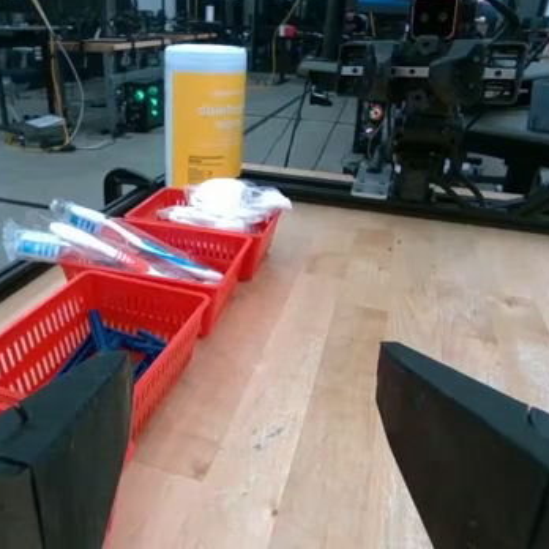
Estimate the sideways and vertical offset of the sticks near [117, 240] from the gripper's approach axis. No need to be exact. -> 9 centimetres left; 8 centimetres down.
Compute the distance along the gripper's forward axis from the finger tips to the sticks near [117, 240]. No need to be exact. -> Approx. 36 centimetres.
